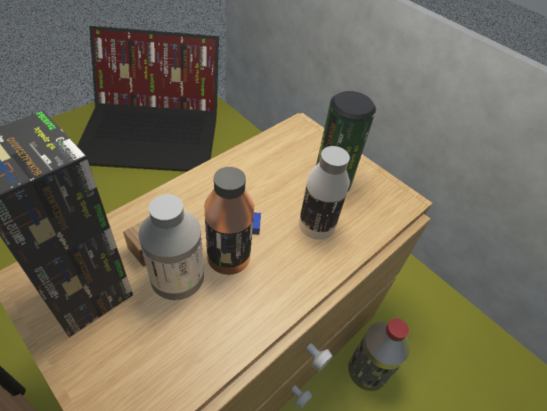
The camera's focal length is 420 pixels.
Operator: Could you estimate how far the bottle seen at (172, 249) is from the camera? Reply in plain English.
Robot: Estimated at 15.0 in.
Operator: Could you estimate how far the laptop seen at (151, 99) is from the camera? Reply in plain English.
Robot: Estimated at 44.2 in.
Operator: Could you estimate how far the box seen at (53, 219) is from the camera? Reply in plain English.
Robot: Estimated at 12.1 in.
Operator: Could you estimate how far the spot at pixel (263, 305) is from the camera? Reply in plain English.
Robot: Estimated at 17.7 in.
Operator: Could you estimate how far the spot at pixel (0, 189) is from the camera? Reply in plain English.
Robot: Estimated at 10.5 in.
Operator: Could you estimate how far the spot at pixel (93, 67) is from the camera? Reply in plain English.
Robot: Estimated at 42.9 in.
